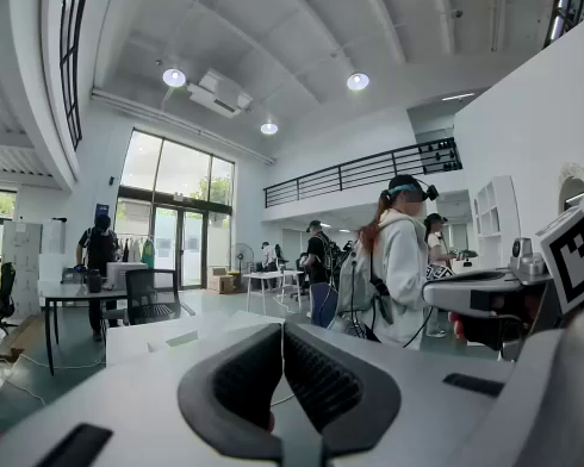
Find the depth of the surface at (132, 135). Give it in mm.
3667 millimetres
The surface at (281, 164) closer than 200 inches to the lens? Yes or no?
No
